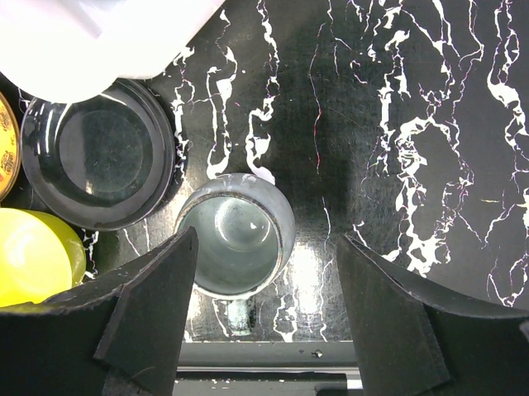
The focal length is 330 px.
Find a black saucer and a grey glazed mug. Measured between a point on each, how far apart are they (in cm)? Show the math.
Black saucer: at (97, 154), depth: about 31.6 cm
Grey glazed mug: at (241, 218), depth: about 31.2 cm
Offset in the image plane: about 15.5 cm
Depth offset = 31.6 - 31.2 = 0.4 cm
Total distance = sqrt(offset in the image plane^2 + depth offset^2) = sqrt(15.5^2 + 0.4^2) = 15.5 cm
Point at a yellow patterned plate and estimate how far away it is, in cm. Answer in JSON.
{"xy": [10, 135], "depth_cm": 30.9}
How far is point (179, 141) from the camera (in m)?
0.307
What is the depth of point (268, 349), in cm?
33.8
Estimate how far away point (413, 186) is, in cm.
29.6
